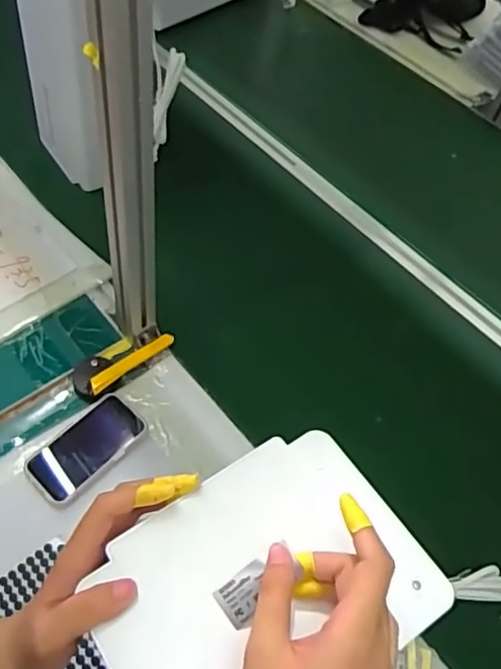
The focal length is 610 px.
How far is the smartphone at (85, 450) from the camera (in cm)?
77.5
